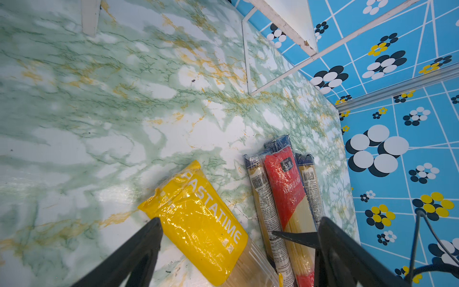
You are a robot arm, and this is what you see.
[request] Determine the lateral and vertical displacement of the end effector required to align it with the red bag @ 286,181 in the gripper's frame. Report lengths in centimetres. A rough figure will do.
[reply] right: 9 centimetres; down: 13 centimetres
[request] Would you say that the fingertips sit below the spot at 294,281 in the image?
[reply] no
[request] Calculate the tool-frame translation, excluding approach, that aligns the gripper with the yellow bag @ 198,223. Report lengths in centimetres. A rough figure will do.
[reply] left: 5 centimetres; down: 11 centimetres
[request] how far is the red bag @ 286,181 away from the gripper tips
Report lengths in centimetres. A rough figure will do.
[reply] ~23 centimetres
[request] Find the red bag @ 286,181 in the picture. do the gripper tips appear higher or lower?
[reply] lower
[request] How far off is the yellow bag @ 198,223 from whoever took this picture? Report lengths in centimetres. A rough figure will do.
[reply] ~21 centimetres
